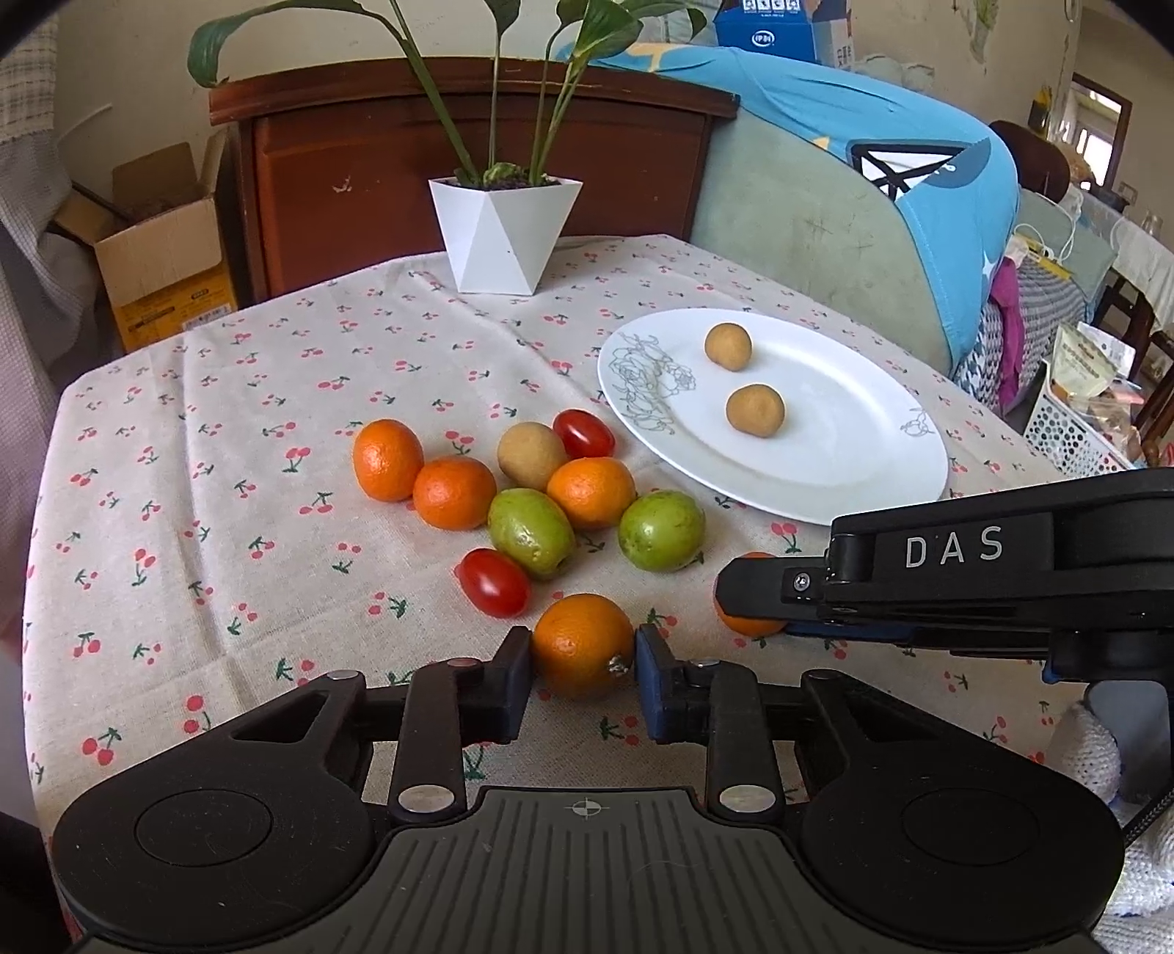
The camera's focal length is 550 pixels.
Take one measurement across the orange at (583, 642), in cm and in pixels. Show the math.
Real span ≈ 2.9 cm
Opposite edges: (576, 595), (593, 696)
Apparent span = sqrt((593 - 576)^2 + (696 - 595)^2) = 102 px
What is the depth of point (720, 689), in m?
0.092
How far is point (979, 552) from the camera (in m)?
0.074
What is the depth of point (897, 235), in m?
0.383
